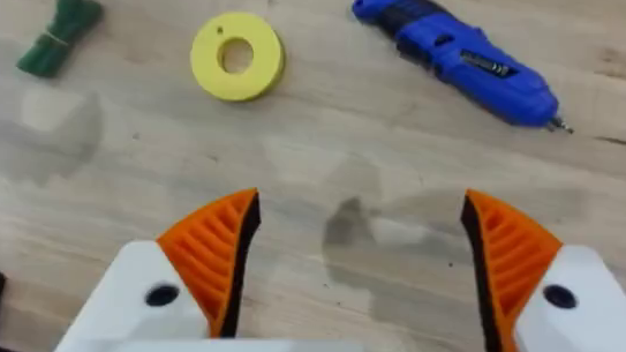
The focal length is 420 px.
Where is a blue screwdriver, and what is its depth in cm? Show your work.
Position in the image: (445, 44)
Edges: (452, 84), (483, 34)
Size in the image = √((483 - 452)² + (84 - 34)²) = 59 px
Physical size ≈ 5.1 cm
Depth = focal length × physical size / size in the image = 420 × 5.1 / 59 = 36.3 cm
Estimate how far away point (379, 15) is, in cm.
38.9
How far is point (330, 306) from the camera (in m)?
0.41
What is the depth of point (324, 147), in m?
0.41
